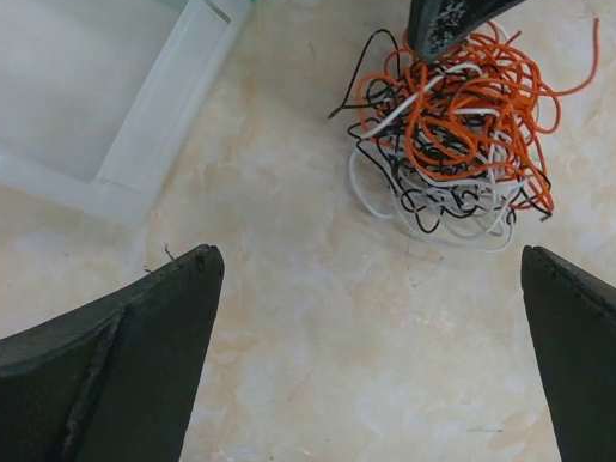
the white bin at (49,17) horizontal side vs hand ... Left
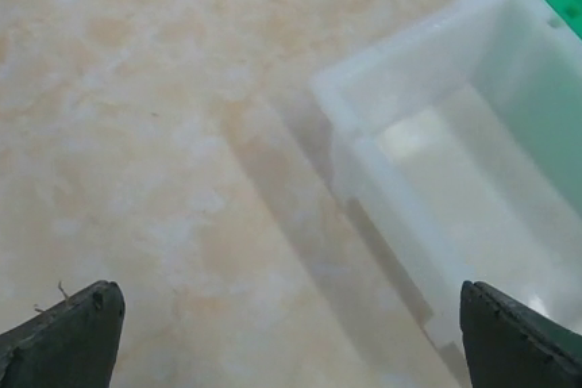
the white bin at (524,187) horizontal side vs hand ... Right
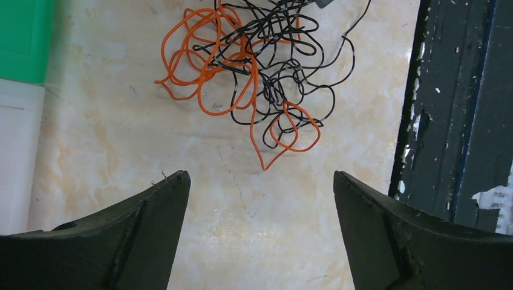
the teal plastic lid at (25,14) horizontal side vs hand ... Left
